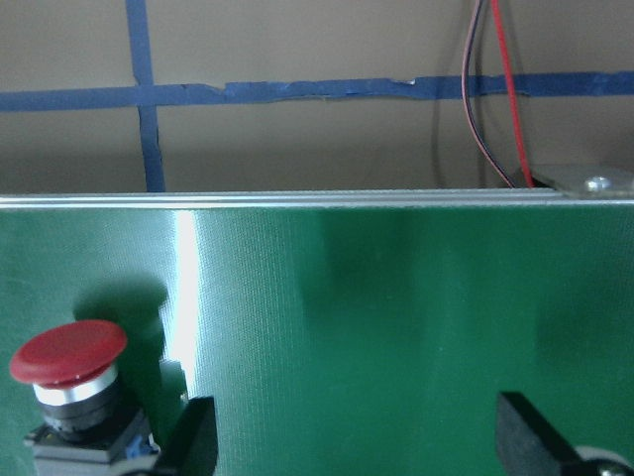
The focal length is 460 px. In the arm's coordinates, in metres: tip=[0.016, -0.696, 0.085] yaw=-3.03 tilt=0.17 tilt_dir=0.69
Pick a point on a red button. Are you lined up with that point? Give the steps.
Red button: at (69, 354)
Spot straight below the gripper: (356, 378)
Offset right in the picture ~ -0.102 m
Offset up in the picture ~ 0.015 m
Picture right, in the arm's axes = (cos(yaw), sin(yaw)) = (cos(-3.03), sin(-3.03)) = (-0.994, -0.111)
Picture up, in the arm's axes = (-sin(yaw), cos(yaw)) = (0.111, -0.994)
Move = offset right * picture right + offset up * picture up = -0.102 * (-0.994, -0.111) + 0.015 * (0.111, -0.994) = (0.103, -0.004) m
New position = tip + move = (0.016, -0.696) + (0.103, -0.004) = (0.119, -0.700) m
Distance to move = sqrt(0.103**2 + (-0.004)**2) = 0.103 m
Lined up (within 0.02 m)? 0.103 >= 0.02, so no
